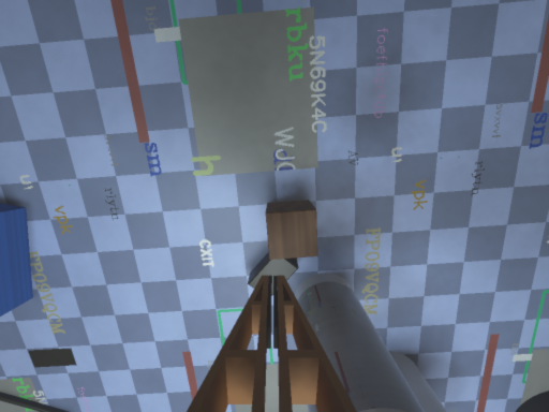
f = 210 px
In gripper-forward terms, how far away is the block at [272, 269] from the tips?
Estimated 2.3 in.
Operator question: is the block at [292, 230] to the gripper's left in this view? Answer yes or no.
No
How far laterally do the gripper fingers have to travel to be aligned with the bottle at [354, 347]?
Looks like 1.9 in to the right.
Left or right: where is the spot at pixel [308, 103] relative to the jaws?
My answer: right.
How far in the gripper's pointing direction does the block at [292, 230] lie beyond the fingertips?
About 1.7 in, forward only.
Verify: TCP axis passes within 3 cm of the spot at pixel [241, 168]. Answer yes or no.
No
